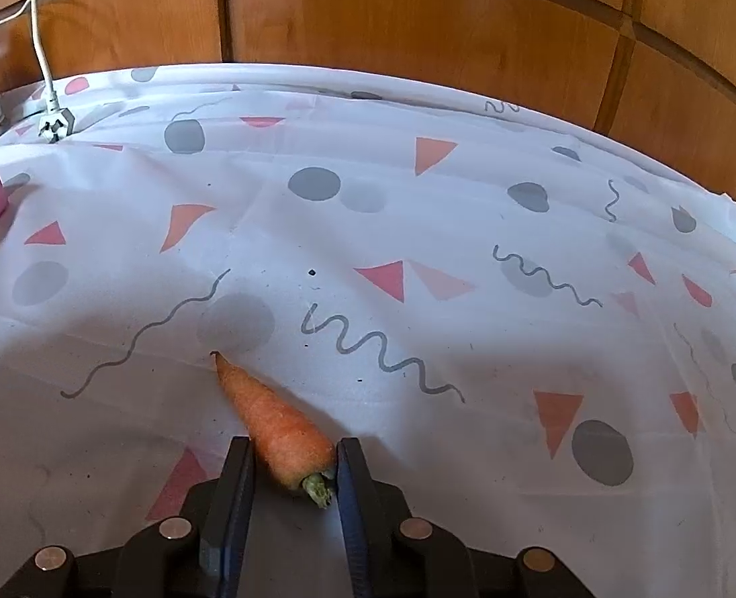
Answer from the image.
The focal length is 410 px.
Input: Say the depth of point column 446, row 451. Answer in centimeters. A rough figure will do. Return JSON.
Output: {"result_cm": 13}
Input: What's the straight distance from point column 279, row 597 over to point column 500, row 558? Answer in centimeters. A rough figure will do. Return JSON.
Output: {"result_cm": 6}
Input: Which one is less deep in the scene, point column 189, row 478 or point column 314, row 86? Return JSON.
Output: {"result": "point column 189, row 478"}
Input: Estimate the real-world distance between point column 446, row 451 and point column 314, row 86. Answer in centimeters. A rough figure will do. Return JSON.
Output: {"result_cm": 34}
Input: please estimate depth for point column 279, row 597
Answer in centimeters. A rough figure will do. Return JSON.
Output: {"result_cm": 9}
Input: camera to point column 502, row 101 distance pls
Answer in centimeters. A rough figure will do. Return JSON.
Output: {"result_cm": 36}
